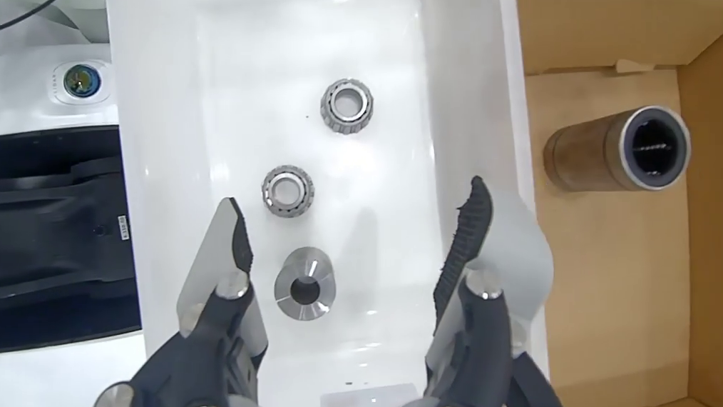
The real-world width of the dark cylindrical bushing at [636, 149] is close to 5 centimeters.
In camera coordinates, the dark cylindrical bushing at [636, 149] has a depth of 21 centimeters.
